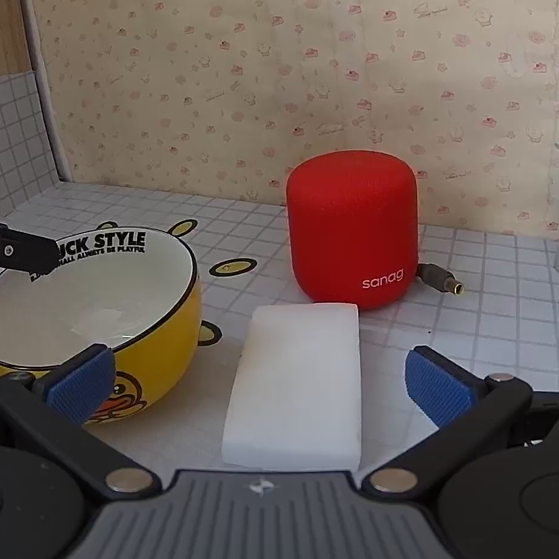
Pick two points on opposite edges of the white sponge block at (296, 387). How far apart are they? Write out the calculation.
Actual size ≈ 5.7 cm
Endpoints: (233, 387), (360, 387)
Apparent size = 360 − 233 = 127 px
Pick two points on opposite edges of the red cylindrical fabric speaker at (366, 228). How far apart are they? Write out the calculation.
Actual size ≈ 7.4 cm
Endpoints: (289, 231), (417, 227)
Apparent size = √((417 − 289)² + (231 − 227)²) = 128 px
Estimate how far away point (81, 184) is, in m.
0.516
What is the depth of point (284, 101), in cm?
35.4
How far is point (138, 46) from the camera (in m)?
0.385
